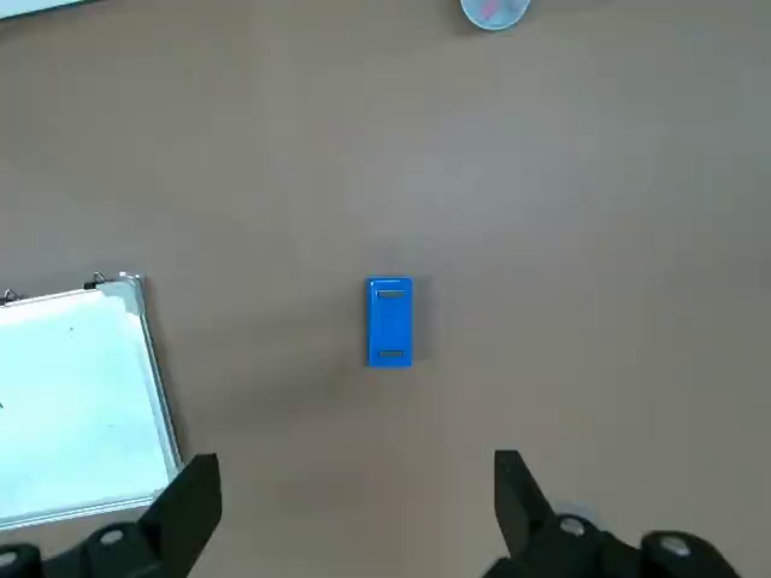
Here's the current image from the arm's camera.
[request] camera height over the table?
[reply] 58.1 centimeters.
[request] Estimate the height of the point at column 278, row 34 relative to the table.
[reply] 0.0 centimeters.
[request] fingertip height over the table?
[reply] 43.2 centimeters.
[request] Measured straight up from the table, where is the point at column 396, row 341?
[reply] 3.3 centimeters.
